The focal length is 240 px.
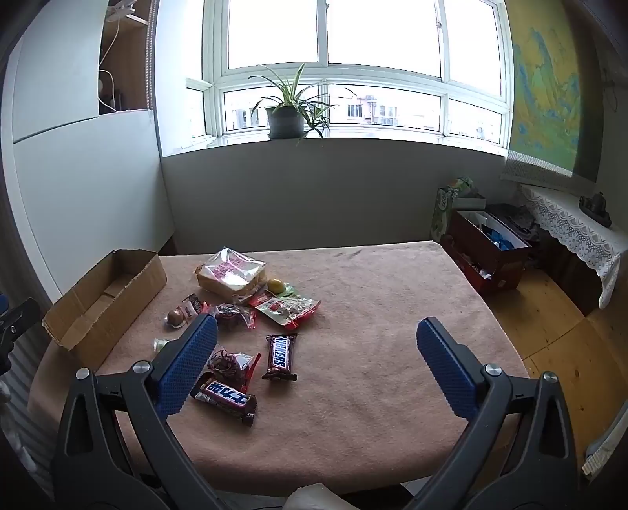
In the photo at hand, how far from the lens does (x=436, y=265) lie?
0.43m

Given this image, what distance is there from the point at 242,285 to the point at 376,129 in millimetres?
1373

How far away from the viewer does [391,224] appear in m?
0.97

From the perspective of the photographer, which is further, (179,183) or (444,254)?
(179,183)

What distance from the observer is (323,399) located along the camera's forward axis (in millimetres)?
227

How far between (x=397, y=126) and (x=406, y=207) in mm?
885

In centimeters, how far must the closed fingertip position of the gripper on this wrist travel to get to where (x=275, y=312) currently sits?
22.1

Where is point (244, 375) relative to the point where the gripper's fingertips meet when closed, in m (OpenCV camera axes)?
(-0.081, 0.108, 0.108)

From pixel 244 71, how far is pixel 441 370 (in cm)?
168.1

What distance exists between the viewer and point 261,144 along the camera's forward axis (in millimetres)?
778

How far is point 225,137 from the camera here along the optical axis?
1.36 m

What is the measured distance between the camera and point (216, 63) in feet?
3.67

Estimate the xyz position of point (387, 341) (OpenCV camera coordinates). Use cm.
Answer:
(9.6, 12.5, 29.3)

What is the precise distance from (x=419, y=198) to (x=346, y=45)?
117.6cm

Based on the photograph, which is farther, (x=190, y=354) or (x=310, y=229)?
(x=310, y=229)

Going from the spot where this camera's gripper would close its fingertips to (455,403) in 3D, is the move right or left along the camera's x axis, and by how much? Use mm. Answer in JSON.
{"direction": "right", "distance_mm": 49}

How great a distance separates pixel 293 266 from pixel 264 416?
0.931ft

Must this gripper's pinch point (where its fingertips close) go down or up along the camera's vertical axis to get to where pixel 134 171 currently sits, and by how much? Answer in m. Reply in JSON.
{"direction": "up", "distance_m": 0.287}

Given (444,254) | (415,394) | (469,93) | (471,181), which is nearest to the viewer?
(415,394)

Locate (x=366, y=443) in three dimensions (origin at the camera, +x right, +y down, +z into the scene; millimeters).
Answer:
(51, 196, 178)

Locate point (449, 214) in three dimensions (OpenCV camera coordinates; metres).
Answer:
(0.531, -0.131, 0.843)

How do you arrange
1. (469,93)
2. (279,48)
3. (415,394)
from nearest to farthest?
(415,394)
(279,48)
(469,93)

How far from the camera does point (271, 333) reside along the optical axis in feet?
1.04

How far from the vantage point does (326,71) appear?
1.22 m

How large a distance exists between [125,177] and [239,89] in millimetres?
1071

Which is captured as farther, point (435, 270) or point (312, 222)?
point (312, 222)

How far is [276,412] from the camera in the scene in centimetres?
21.4
